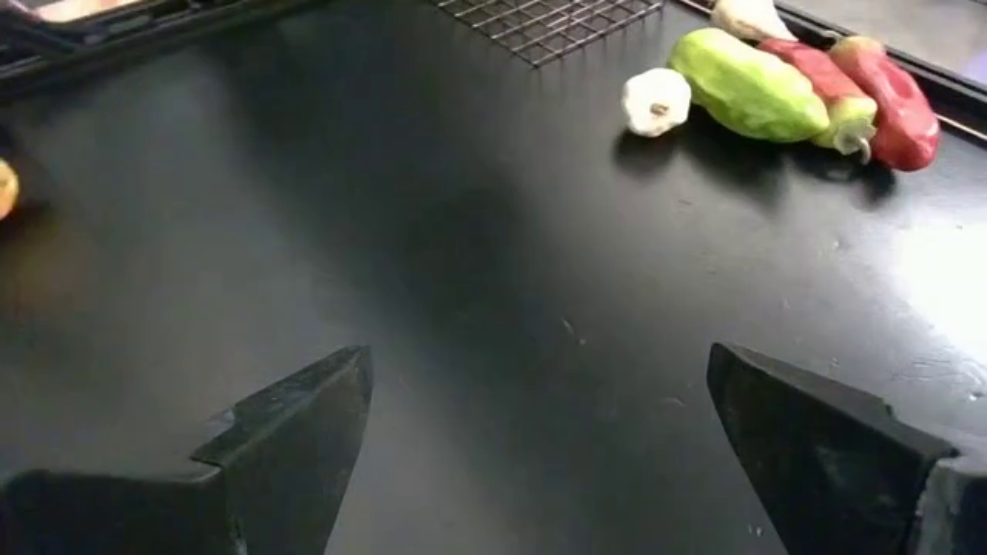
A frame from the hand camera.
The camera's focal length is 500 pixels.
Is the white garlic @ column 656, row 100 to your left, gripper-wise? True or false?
false
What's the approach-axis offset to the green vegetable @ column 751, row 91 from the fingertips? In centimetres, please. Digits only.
25.0
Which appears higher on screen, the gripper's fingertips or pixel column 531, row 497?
the gripper's fingertips
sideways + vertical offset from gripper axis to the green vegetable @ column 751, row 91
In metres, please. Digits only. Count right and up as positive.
(0.151, 0.056)
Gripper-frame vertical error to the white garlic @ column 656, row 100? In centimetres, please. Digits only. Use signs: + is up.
5.0
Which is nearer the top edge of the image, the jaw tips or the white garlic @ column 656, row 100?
the white garlic @ column 656, row 100
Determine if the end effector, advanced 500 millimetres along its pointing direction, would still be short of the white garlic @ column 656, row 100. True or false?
false
